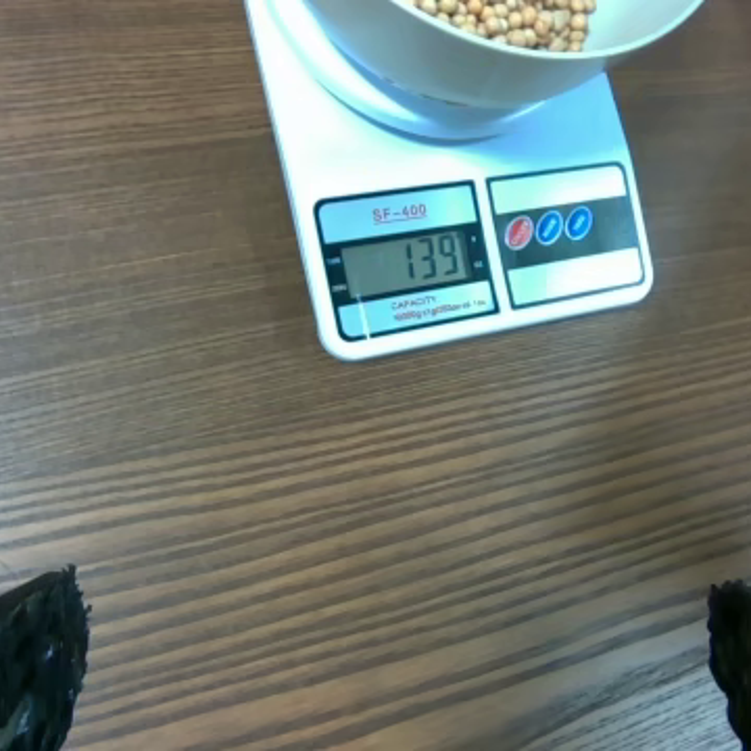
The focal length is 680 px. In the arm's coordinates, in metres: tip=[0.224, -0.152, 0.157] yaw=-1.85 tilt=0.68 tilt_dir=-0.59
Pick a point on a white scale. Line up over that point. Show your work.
White scale: at (470, 222)
Where the gripper would land: (303, 546)
Gap right in the picture ≈ 0.060 m
Gap up in the picture ≈ 0.129 m
Picture right, in the arm's axes = (cos(yaw), sin(yaw)) = (cos(-1.85), sin(-1.85)) = (-0.276, -0.961)
Picture up, in the arm's axes = (-sin(yaw), cos(yaw)) = (0.961, -0.276)
Move = gap right * picture right + gap up * picture up = 0.060 * (-0.276, -0.961) + 0.129 * (0.961, -0.276) = (0.107, -0.093) m
Target = tip + move = (0.224, -0.152) + (0.107, -0.093) = (0.331, -0.245) m
Length of the move = sqrt(0.107^2 + (-0.093)^2) = 0.142 m
Already lined up (within 0.02 m)? 0.142 >= 0.02, so no
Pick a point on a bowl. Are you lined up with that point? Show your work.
Bowl: at (439, 61)
Where the gripper would land: (303, 546)
Gap right in the picture ≈ 0.027 m
Gap up in the picture ≈ 0.150 m
Picture right, in the arm's axes = (cos(yaw), sin(yaw)) = (cos(-1.85), sin(-1.85)) = (-0.276, -0.961)
Picture up, in the arm's axes = (-sin(yaw), cos(yaw)) = (0.961, -0.276)
Move = gap right * picture right + gap up * picture up = 0.027 * (-0.276, -0.961) + 0.150 * (0.961, -0.276) = (0.137, -0.067) m
Target = tip + move = (0.224, -0.152) + (0.137, -0.067) = (0.361, -0.219) m
Length of the move = sqrt(0.137^2 + (-0.067)^2) = 0.153 m
Lined up (within 0.02 m)? 0.153 >= 0.02, so no
